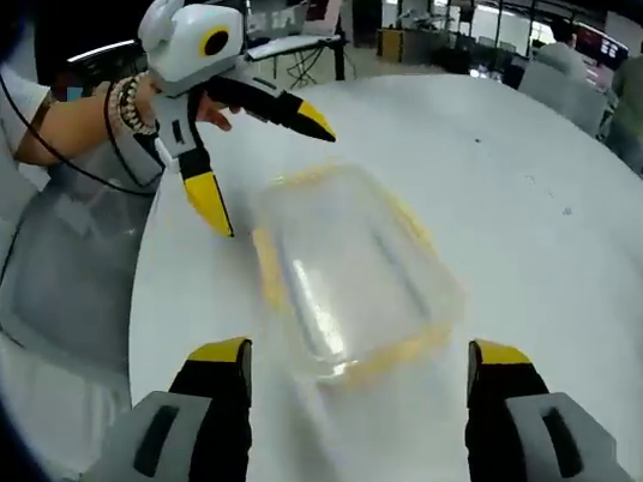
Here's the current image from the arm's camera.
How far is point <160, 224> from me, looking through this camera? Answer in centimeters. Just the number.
33.4
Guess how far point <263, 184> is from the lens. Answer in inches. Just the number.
14.0
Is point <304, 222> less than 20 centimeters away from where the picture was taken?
no
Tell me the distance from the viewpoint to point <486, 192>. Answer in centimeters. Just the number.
28.8
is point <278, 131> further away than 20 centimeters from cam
yes
